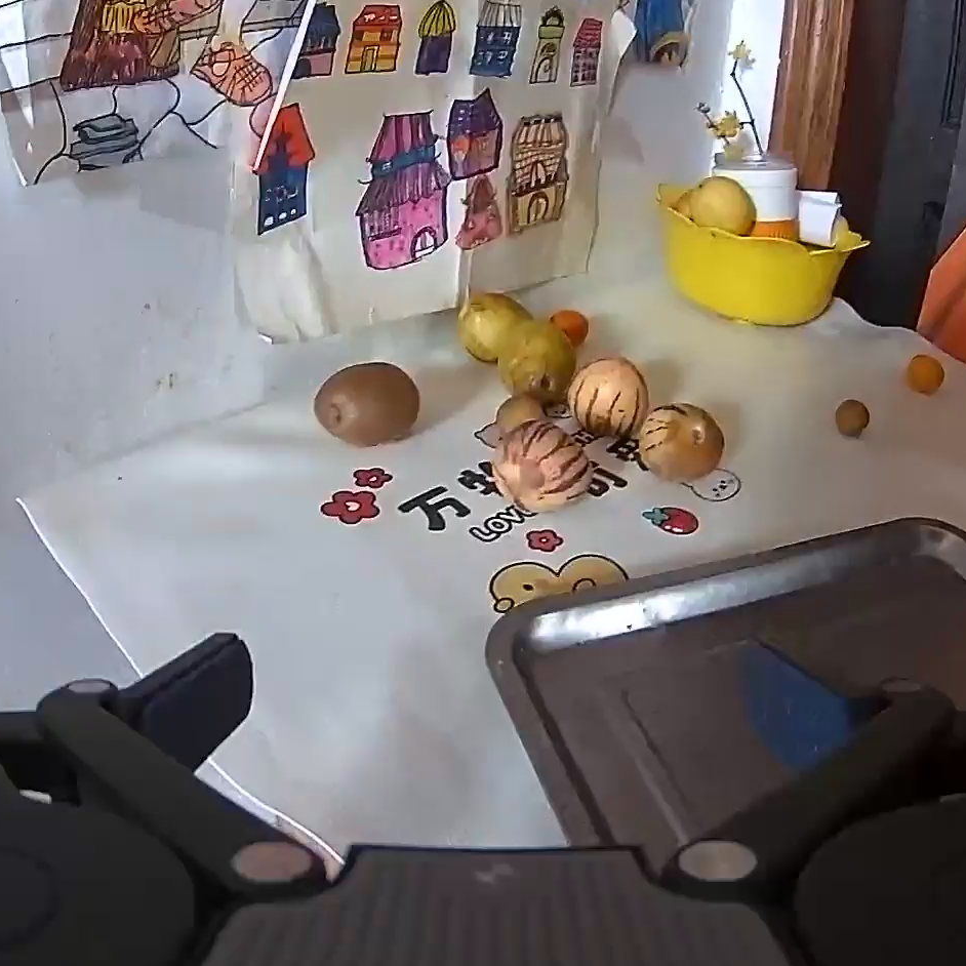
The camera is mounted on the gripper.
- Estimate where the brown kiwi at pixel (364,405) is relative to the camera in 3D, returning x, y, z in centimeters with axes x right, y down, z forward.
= (-7.6, -3.1, 43.9)
